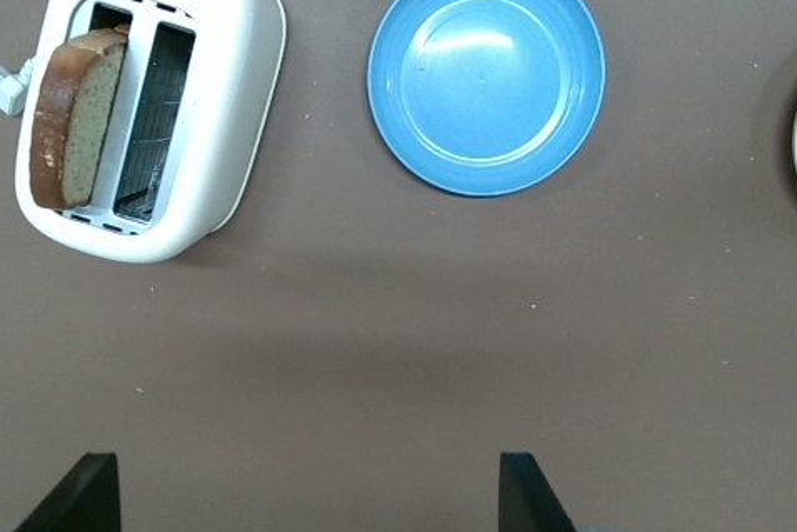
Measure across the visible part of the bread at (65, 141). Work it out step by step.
Real size ≈ 10.4 cm
Edge pixels: (50, 206), (91, 33)
Size in pixels = √((91 − 50)² + (206 − 33)²) = 178 px
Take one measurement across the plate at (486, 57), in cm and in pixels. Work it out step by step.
Real size ≈ 19.7 cm
Edge pixels: (369, 75), (604, 75)
Size in pixels = 604 − 369 = 235 px
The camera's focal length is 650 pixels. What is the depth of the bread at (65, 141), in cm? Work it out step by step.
Depth = focal length × real size / size in pixels = 650 × 10.4 / 178 = 38.0 cm
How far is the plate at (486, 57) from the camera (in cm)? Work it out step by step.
Depth = focal length × real size / size in pixels = 650 × 19.7 / 235 = 54.5 cm
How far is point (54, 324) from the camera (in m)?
0.61
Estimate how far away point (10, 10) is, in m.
0.56
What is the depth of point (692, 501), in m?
0.63
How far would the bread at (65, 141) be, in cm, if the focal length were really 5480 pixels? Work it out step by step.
Depth = focal length × real size / size in pixels = 5480 × 10.4 / 178 = 320.2 cm
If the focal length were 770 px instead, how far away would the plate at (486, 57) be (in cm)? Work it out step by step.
Depth = focal length × real size / size in pixels = 770 × 19.7 / 235 = 64.5 cm
